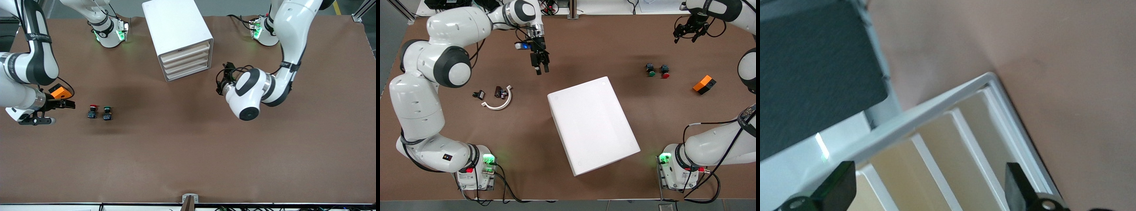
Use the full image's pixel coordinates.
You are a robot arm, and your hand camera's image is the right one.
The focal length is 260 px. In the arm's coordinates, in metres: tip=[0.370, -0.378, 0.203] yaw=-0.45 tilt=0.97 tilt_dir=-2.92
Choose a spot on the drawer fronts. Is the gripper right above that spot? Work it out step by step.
Drawer fronts: pixel (938, 159)
Where the gripper would land: (1079, 59)
Gap right in the picture ≈ -0.081 m
Gap up in the picture ≈ -0.126 m
Picture right, in the arm's axes = (cos(yaw), sin(yaw)) = (cos(-0.45), sin(-0.45)) = (0.900, -0.435)
Picture up, in the arm's axes = (-sin(yaw), cos(yaw)) = (0.435, 0.900)
Move = gap right × picture right + gap up × picture up = -0.081 × (0.900, -0.435) + (-0.126) × (0.435, 0.900) = (-0.128, -0.078) m
New position = tip + move = (0.370, -0.378) + (-0.128, -0.078) = (0.242, -0.456) m
Distance to move = √((-0.128)² + (-0.078)²) = 0.150 m
Lined up (within 0.02 m)? 0.150 ≥ 0.02, so no
